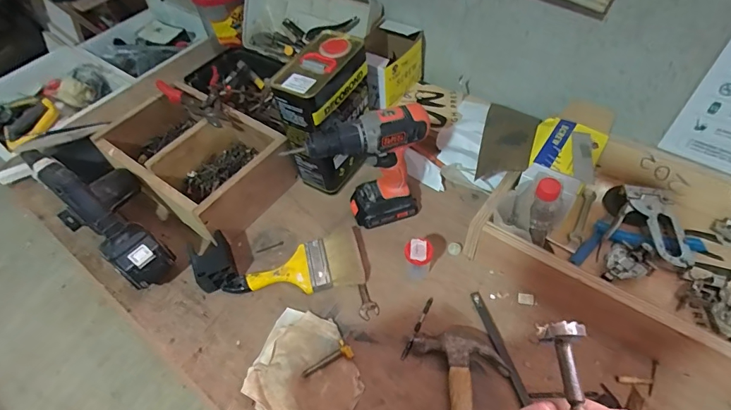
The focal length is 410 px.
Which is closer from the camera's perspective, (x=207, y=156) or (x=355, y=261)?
(x=355, y=261)

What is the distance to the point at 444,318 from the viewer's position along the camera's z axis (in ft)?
2.086

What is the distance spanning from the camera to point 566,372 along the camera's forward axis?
0.990 ft

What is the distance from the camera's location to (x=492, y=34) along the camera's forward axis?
2.427 ft

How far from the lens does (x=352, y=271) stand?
2.251ft

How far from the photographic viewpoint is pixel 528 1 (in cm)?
66.3

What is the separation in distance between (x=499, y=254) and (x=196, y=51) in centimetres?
98.4

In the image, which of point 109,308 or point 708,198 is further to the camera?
point 109,308

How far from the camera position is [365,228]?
0.747m

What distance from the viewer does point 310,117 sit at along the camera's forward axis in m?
0.647

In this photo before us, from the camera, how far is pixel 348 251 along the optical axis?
27.66 inches

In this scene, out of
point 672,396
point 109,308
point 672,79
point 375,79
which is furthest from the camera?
point 109,308

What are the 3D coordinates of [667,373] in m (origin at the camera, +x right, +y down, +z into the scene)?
(0.415, 0.231, 0.565)

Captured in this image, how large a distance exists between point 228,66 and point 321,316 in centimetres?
68.4

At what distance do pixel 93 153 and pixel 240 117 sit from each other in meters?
0.352

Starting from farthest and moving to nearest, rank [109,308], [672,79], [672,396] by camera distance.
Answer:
[109,308], [672,79], [672,396]

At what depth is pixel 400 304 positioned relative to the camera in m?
0.655

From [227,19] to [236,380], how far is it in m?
0.878

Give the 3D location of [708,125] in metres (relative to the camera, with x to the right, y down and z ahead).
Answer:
(0.517, -0.121, 0.619)

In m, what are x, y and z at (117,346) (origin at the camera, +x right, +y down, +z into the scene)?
(-0.932, 0.534, 1.544)

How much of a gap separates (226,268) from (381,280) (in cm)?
25.4

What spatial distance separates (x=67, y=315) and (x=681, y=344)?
1.982m

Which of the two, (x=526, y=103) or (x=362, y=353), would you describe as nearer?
(x=362, y=353)
